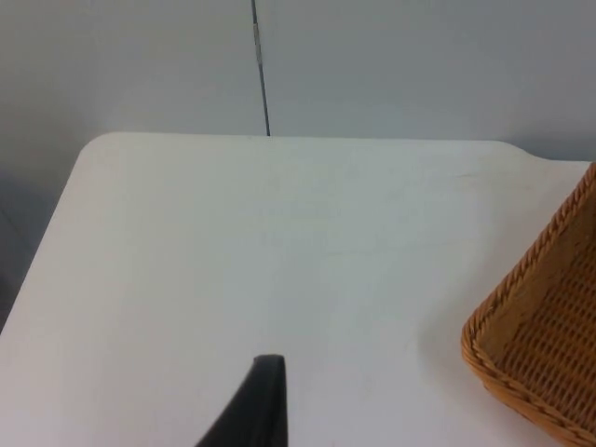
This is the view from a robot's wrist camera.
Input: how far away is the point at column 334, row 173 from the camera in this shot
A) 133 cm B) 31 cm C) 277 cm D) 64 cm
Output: D
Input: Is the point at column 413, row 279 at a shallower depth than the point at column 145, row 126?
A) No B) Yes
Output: B
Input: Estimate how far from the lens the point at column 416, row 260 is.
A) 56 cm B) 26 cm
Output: A
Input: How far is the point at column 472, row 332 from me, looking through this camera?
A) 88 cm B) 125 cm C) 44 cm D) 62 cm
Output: C
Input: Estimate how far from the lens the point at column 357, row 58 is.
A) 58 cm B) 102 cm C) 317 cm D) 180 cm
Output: A
